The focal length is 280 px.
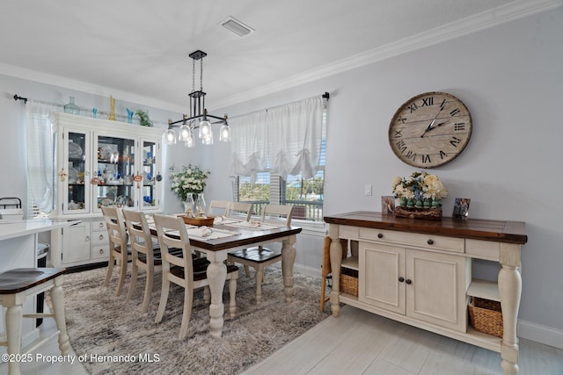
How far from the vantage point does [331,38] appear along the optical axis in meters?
2.77

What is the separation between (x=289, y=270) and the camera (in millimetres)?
2779

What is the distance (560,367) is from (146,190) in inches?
196

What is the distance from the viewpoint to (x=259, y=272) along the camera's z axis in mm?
2738

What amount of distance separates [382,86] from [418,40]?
0.51m

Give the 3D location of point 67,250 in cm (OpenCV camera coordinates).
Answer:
(-282, 83, 367)

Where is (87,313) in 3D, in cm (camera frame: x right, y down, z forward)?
(-173, 112, 250)

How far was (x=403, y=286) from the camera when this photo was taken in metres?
2.16

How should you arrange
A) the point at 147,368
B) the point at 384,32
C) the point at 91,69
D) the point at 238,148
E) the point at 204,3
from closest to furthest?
1. the point at 147,368
2. the point at 204,3
3. the point at 384,32
4. the point at 91,69
5. the point at 238,148

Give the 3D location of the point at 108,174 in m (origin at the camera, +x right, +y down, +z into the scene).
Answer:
(-2.58, -0.20, 4.16)

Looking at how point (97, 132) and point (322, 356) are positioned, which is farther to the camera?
point (97, 132)

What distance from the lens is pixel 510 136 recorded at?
2.28 m

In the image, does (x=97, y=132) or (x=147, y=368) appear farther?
(x=97, y=132)

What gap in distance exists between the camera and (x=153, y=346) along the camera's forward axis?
79.2 inches

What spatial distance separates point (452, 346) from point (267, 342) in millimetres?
1360

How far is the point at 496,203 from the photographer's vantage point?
7.68ft

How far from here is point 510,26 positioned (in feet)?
7.56

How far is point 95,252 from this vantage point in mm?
3900

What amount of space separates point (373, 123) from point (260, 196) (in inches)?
82.0

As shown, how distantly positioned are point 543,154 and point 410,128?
40.1 inches

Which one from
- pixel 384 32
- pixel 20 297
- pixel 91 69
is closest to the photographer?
pixel 20 297

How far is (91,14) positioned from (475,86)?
11.0ft

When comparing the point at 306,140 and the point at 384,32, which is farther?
the point at 306,140
